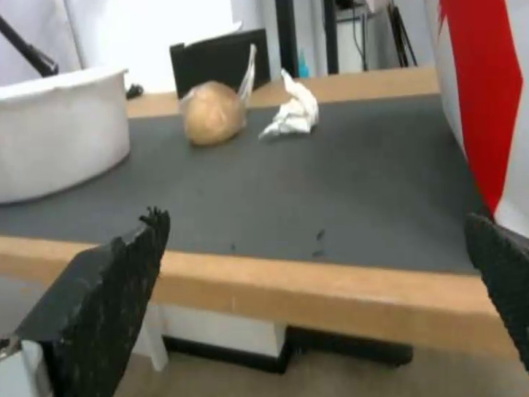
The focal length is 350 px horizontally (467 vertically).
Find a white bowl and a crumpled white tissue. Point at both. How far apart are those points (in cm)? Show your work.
White bowl: at (39, 139), depth ≈ 41.0 cm
Crumpled white tissue: at (294, 114), depth ≈ 49.0 cm
Gap across the image ≈ 30.1 cm
Depth gap = 49.0 − 41.0 = 8.0 cm
Straight-line distance = √(gap across the image² + depth gap²) = √(30.1² + 8.0²) = 31.1 cm
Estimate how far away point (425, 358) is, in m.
1.228
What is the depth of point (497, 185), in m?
0.209
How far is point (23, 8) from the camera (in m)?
1.051
